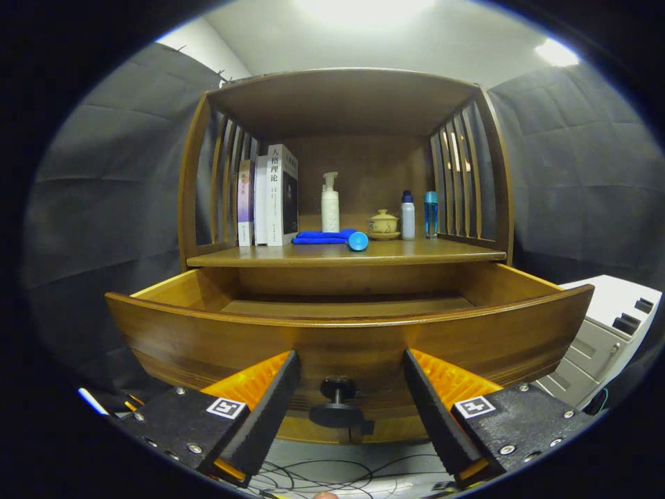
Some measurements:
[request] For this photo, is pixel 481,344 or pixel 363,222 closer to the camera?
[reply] pixel 481,344
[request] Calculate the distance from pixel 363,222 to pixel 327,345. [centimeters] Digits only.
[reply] 54.5
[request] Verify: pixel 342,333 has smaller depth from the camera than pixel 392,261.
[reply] yes
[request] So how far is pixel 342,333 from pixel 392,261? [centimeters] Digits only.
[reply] 18.6
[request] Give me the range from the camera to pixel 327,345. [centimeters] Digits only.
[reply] 13.3
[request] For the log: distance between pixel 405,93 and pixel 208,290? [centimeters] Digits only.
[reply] 57.9
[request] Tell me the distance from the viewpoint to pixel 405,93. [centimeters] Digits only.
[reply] 34.0
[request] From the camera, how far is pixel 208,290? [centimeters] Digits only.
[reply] 35.3
